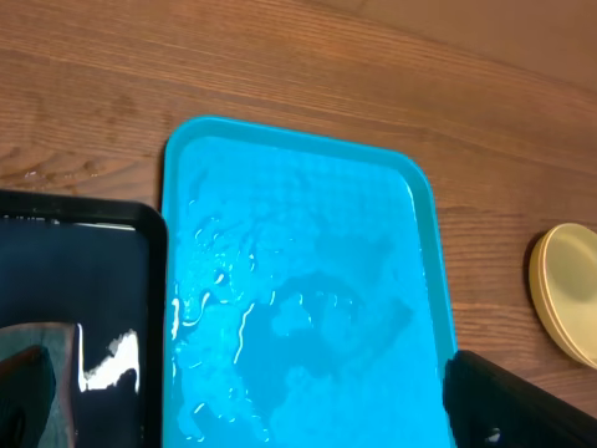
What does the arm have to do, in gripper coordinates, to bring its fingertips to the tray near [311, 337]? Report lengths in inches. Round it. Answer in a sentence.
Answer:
Measured from the fingertips in gripper coordinates, the tray near [311, 337] lies 2 inches right, 7 inches down and 8 inches forward.
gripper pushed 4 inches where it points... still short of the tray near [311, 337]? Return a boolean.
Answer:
true
